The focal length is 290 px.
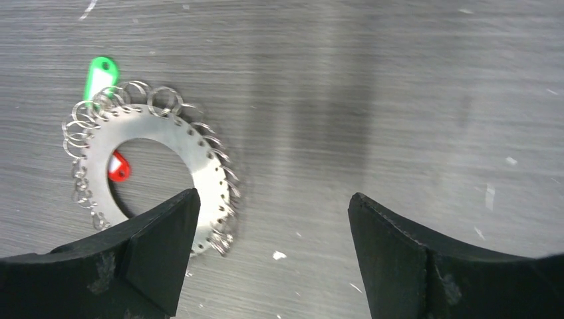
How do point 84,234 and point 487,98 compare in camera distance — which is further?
point 84,234

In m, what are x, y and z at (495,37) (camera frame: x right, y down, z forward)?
(0.118, -0.069, 0.155)

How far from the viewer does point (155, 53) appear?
0.694 ft

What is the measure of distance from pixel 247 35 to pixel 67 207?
0.248m

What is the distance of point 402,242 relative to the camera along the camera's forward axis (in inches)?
3.38

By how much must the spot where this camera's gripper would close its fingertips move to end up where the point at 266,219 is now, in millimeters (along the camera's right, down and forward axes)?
(-7, 26, 77)

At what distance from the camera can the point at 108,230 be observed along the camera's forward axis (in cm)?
9.4

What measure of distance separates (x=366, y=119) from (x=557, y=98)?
10.0 cm

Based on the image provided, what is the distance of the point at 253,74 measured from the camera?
197 mm

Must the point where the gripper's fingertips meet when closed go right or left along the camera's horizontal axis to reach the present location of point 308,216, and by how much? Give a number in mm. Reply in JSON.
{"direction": "right", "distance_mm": 26}

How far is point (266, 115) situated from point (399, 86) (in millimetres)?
88

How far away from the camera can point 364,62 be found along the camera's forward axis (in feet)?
0.578

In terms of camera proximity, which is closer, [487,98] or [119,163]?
[487,98]

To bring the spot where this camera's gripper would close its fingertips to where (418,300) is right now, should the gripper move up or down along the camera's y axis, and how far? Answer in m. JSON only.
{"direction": "down", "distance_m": 0.019}

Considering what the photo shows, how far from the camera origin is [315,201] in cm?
21.2

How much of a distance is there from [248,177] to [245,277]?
0.305 ft

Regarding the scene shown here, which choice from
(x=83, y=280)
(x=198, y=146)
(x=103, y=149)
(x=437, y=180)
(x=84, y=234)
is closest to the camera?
(x=83, y=280)

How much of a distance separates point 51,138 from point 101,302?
0.869 ft

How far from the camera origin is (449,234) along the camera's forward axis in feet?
0.631

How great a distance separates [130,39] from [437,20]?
20.8 centimetres

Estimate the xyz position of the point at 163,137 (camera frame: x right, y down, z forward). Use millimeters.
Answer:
(-90, -20, 223)

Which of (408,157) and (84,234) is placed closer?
(408,157)

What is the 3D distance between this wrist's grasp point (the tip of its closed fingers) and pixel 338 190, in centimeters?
7.1

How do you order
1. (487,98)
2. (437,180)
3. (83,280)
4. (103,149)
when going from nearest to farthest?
(83,280), (487,98), (437,180), (103,149)

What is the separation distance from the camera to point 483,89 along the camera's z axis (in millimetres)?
164

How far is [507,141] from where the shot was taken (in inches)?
6.61

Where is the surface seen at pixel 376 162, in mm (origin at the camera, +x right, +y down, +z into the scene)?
(65, 0, 192)
